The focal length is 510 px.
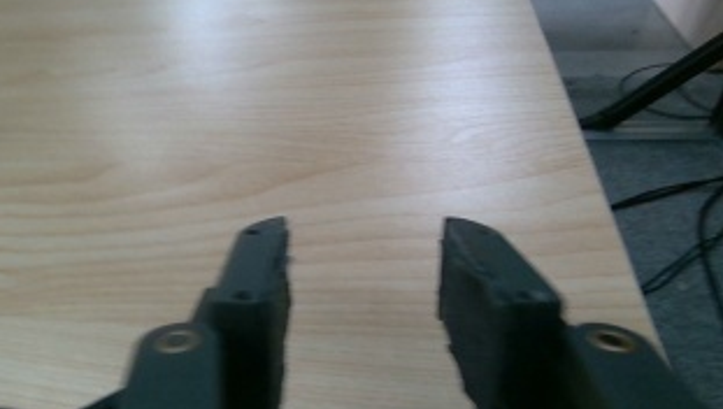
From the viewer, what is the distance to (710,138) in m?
1.357

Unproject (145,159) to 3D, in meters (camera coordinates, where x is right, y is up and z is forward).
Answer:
(-0.099, 0.021, 0.225)

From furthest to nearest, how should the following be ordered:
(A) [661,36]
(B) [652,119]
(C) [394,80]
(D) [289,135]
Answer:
1. (A) [661,36]
2. (B) [652,119]
3. (C) [394,80]
4. (D) [289,135]

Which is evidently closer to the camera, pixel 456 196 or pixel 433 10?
pixel 456 196

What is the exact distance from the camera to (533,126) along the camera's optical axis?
224 mm

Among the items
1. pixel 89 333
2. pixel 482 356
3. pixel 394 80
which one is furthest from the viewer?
pixel 394 80

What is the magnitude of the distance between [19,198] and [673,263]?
1151 mm

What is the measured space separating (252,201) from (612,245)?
0.421 ft

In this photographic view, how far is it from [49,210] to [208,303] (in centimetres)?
16.5

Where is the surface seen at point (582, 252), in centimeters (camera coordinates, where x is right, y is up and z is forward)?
(7.1, -1.6, 16.8)

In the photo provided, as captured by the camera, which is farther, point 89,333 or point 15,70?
point 15,70

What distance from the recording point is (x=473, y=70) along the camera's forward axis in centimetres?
26.7

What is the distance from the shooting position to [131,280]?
0.168m

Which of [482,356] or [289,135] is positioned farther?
[289,135]

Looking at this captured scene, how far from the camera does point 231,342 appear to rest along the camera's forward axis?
72 millimetres

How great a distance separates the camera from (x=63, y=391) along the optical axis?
0.137 metres

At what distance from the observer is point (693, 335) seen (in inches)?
36.39

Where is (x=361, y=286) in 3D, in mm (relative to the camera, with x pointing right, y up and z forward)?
(0, -27, 161)

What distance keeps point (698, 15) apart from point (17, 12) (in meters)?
1.870

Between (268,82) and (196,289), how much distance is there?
14.4 cm

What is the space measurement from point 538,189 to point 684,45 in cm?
184.9

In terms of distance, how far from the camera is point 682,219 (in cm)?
114.6

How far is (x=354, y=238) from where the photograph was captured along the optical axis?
178 millimetres
